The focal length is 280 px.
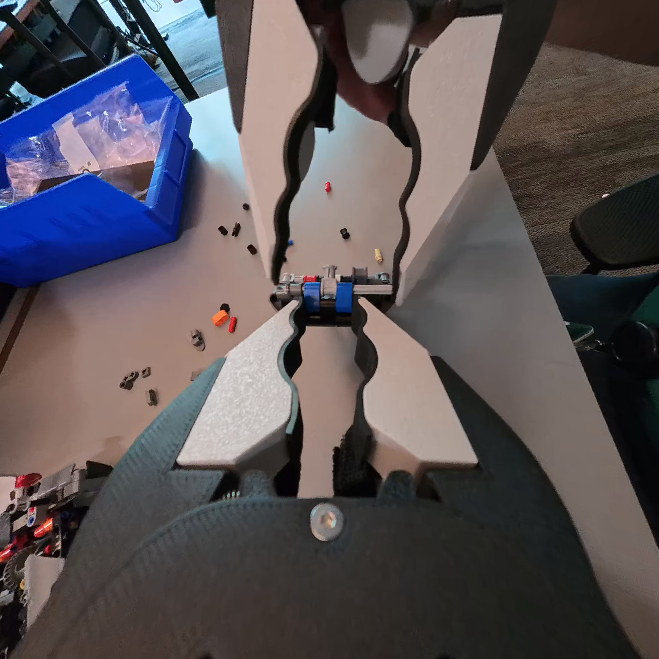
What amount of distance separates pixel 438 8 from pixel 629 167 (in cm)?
144.2

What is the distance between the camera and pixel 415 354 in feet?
0.310

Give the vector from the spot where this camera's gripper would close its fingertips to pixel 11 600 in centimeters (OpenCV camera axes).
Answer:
(-21.7, 20.1, 3.7)

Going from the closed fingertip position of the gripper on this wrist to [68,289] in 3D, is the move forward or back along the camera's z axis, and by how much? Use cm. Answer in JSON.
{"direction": "forward", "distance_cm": 21.0}

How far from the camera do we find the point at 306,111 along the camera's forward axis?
0.104 m

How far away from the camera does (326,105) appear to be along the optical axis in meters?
0.117

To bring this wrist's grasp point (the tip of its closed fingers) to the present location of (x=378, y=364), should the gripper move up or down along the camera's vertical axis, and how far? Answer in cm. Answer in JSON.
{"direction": "down", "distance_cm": 2.7}

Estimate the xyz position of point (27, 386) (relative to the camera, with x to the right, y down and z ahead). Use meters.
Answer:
(-0.341, 0.064, 0.312)

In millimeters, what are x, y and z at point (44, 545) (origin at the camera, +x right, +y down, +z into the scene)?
(-212, 161, 206)

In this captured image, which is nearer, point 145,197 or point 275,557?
point 275,557

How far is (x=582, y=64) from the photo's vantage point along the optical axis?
121.4 centimetres

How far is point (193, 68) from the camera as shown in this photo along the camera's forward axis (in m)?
2.298

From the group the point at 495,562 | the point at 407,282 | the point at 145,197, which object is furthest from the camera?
the point at 145,197

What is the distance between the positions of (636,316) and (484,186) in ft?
0.495

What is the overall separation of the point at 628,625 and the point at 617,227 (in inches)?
11.42

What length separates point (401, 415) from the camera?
0.073 metres

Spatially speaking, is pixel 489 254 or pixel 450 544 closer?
pixel 450 544

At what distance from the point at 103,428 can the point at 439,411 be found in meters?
0.314

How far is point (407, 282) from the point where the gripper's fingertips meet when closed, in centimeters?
4.3

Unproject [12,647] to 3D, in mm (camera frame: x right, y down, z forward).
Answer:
(-199, 200, 174)

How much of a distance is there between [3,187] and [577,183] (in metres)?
1.540

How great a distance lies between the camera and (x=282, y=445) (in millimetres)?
70

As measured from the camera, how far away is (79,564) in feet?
0.155

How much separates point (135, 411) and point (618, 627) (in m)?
0.313

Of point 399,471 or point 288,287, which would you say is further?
point 288,287

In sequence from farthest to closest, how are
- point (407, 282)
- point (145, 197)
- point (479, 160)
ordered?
point (145, 197) → point (407, 282) → point (479, 160)

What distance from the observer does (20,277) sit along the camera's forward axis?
366 mm
